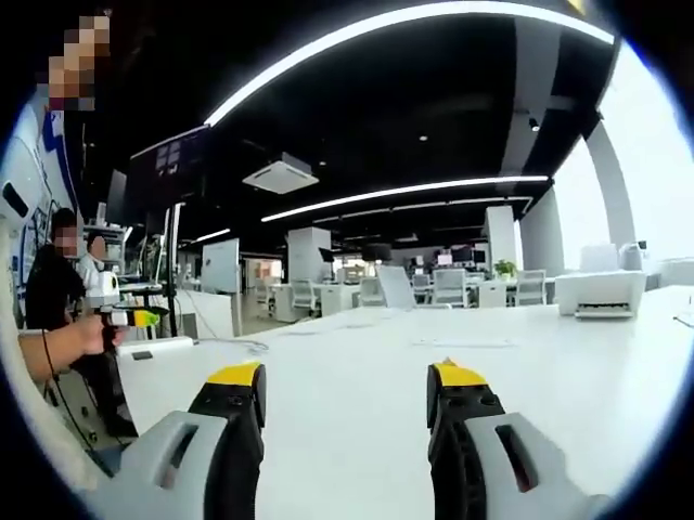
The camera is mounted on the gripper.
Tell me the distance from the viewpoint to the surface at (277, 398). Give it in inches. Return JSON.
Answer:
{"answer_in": 11.0}
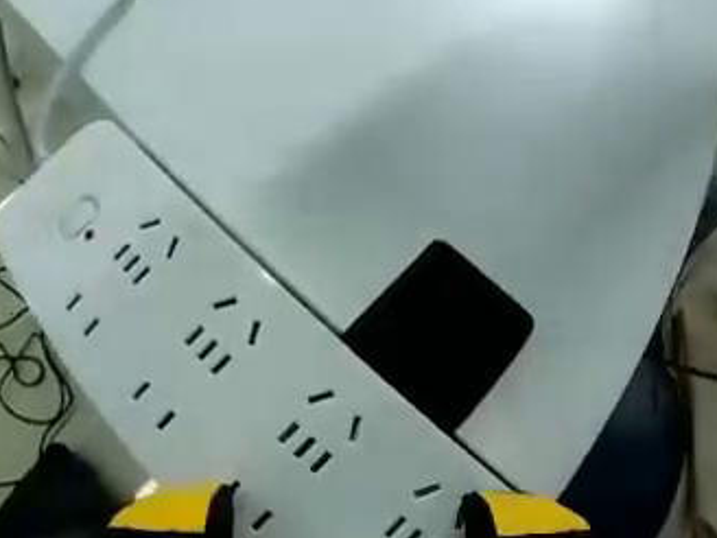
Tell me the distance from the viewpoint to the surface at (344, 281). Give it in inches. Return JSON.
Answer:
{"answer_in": 6.4}
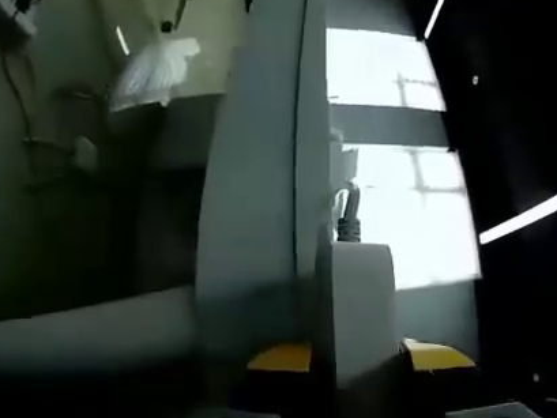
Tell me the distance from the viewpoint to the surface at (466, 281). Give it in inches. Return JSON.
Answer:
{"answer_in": 106.1}
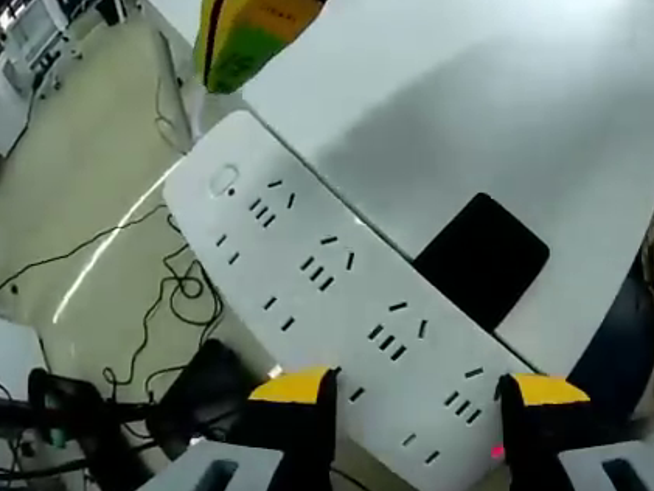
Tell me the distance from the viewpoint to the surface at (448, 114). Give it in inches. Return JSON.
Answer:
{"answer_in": 6.8}
